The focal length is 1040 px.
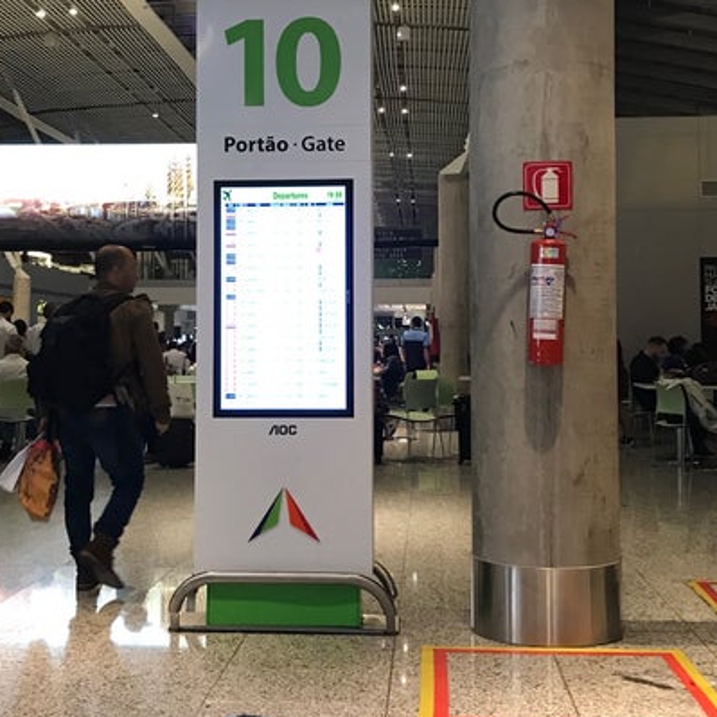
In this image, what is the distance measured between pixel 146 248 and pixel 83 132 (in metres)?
6.38

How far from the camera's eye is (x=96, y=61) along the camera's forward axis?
15.9 m

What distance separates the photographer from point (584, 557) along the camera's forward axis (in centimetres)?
406

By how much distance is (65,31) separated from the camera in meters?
14.2

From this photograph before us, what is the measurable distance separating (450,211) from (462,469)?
7.80 meters

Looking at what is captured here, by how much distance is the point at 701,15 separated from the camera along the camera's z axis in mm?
12724

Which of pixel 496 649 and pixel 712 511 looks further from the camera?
pixel 712 511

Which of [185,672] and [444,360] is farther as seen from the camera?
[444,360]

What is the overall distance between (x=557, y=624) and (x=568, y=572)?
198 millimetres

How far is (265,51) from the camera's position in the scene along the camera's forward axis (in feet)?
13.3

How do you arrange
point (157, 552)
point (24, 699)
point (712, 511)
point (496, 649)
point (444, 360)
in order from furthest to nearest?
1. point (444, 360)
2. point (712, 511)
3. point (157, 552)
4. point (496, 649)
5. point (24, 699)

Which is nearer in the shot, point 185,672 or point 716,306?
point 185,672

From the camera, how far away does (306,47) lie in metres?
4.04

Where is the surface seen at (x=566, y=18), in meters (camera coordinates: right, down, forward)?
(0.82, -1.33, 4.02)

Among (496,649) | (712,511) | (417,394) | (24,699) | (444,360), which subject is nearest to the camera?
(24,699)

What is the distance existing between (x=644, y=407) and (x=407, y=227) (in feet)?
90.9

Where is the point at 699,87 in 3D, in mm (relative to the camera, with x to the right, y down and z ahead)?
(5127, -4078, 15556)

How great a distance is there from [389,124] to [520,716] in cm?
1809

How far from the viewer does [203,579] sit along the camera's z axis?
13.2ft

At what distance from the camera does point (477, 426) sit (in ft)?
13.8

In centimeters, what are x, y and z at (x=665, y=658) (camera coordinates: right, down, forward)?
(110, 108, 385)

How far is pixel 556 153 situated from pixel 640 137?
34.6 feet

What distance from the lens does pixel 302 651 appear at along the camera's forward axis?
12.7ft
